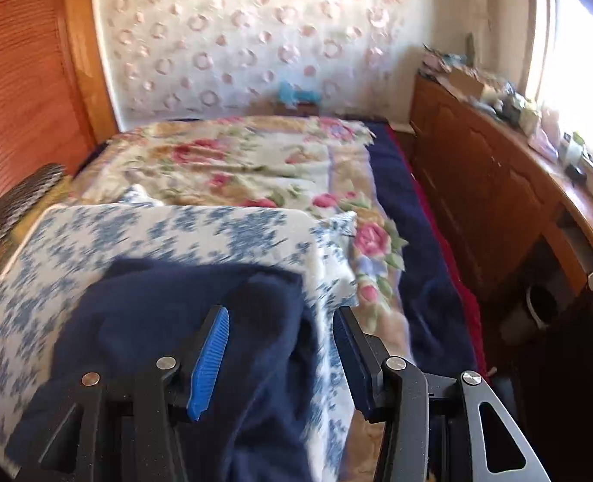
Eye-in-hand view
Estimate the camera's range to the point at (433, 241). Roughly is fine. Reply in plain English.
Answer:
The point at (433, 241) has a depth from the camera of 26 in.
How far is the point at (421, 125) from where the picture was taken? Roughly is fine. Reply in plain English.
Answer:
The depth of the point at (421, 125) is 66 in.
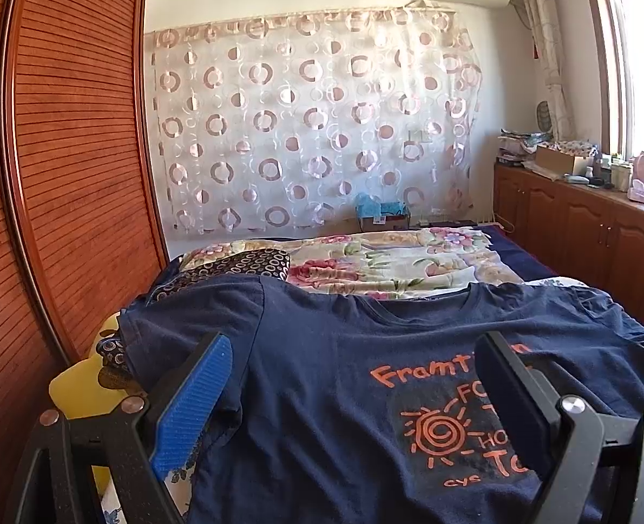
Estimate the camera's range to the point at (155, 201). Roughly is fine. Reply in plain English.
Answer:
The point at (155, 201) has a depth from the camera of 48 in.
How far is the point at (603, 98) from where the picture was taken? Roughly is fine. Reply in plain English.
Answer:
The depth of the point at (603, 98) is 49 in.
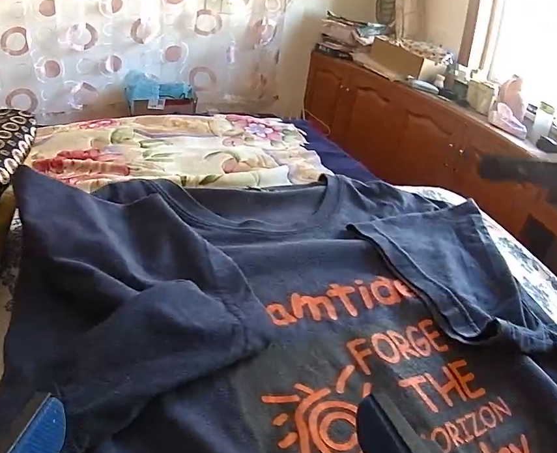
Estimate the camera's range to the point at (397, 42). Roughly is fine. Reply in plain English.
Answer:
The point at (397, 42) has a depth from the camera of 71 in.
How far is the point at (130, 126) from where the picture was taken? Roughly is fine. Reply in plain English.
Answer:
The depth of the point at (130, 126) is 47 in.
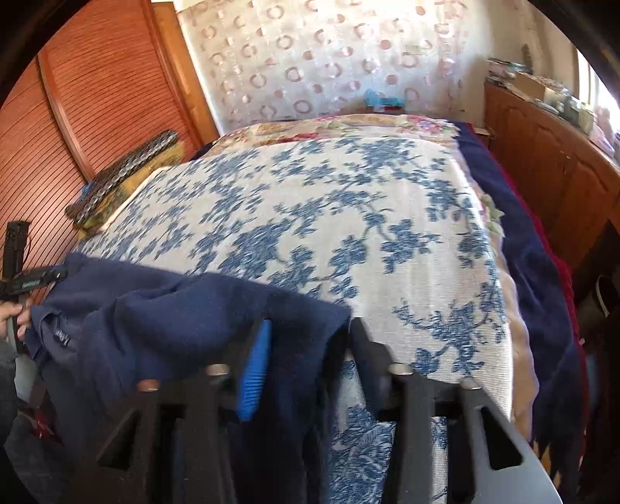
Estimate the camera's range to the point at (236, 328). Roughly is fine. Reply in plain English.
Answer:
The point at (236, 328) has a depth from the camera of 5 in.
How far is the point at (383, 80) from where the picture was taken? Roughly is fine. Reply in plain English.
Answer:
The depth of the point at (383, 80) is 54 in.
